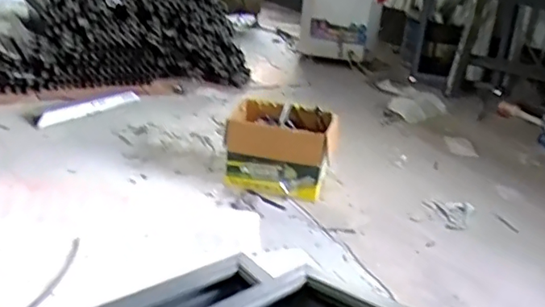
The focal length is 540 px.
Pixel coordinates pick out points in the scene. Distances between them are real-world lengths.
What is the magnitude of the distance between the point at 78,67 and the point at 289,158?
1.35 m

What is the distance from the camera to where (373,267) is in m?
1.55

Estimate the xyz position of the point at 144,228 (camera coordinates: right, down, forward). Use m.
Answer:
(-0.377, 0.222, 1.611)

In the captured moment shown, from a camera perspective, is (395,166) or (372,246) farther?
(395,166)

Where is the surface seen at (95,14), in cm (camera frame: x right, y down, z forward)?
(-82.7, -65.2, 253.8)

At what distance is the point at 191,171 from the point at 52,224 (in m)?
0.57

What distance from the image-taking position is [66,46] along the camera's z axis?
8.280 feet

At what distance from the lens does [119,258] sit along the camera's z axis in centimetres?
145.9

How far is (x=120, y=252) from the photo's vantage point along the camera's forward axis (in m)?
1.49

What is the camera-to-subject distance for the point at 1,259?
1.36 m

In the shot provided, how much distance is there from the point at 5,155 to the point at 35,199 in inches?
15.97

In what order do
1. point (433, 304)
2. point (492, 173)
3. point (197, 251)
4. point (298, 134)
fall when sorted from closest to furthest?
point (433, 304) → point (197, 251) → point (298, 134) → point (492, 173)

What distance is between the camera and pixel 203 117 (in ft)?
8.03

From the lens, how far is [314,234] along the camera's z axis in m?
1.67

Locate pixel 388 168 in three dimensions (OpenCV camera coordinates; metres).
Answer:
(0.442, 0.059, 2.071)

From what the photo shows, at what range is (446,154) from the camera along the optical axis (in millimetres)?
2341

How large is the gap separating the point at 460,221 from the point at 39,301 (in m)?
1.28

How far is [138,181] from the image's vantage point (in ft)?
6.17

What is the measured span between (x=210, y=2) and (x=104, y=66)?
624 millimetres

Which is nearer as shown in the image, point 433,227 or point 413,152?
point 433,227

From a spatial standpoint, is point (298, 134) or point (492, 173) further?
point (492, 173)

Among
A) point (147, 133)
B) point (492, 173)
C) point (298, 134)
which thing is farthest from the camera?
point (147, 133)

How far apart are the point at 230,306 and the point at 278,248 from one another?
31.99 inches
